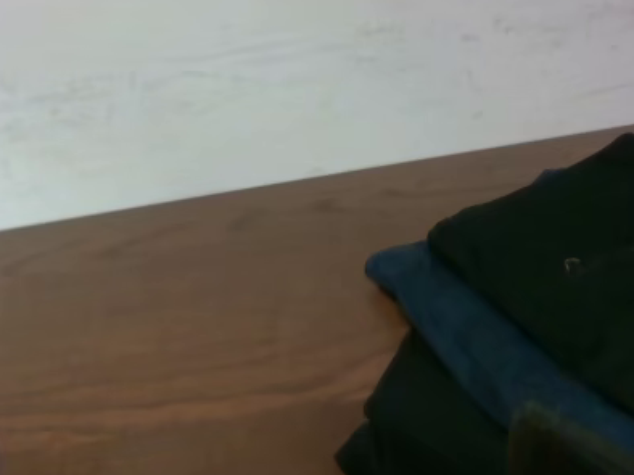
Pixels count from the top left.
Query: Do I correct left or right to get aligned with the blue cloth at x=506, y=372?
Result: right
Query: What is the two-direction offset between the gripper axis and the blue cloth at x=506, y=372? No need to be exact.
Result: right by 14 cm, down by 10 cm
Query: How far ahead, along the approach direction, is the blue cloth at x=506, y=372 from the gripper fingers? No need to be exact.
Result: 16 cm
